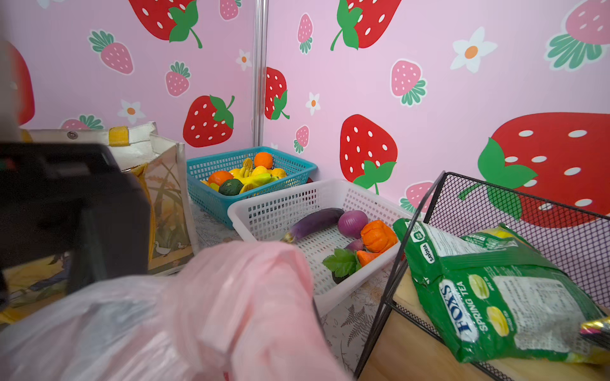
The segment joining the onion located at (352,221) and the white basket located at (263,216) has a length of 20.8 centimetres.
The span of the onion located at (352,221) from edge to edge is 5.6 centimetres.
The image puts the eggplant located at (322,218) at a depth of 53.5 centimetres.
